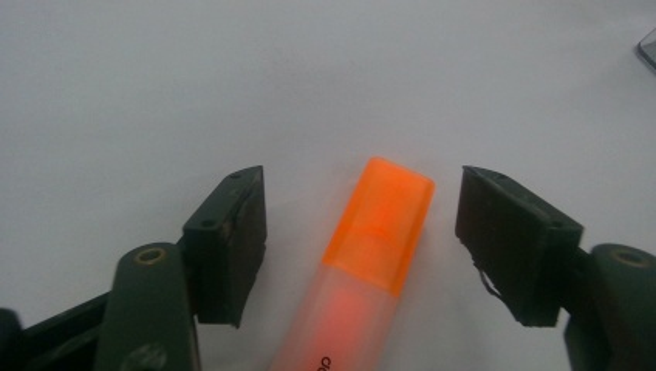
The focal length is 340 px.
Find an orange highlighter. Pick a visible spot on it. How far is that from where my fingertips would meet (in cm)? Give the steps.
Where the fingertips would meet: at (357, 191), depth ≈ 11.2 cm
Orange highlighter: at (333, 342), depth ≈ 8.5 cm
Ahead = object depth − fingertip depth = 8.5 − 11.2 = -2.7 cm
Right of the fingertips ≈ -0.8 cm
Down from the fingertips ≈ 3.8 cm
Total distance = √(ahead² + right² + down²) = √((-2.7)² + (-0.8)² + 3.8²) = 4.7 cm
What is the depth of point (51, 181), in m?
0.113
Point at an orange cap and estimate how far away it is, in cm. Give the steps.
Position in the image: (370, 251)
Opposite edges: (346, 207), (417, 239)
Size in pixels = √((417 − 346)² + (239 − 207)²) = 78 px
True size ≈ 2.3 cm
Distance from the camera = focal length × true size ÷ size in pixels = 340 × 2.3 ÷ 78 = 10.0 cm
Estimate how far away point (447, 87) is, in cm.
14.9
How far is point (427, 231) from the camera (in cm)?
11.8
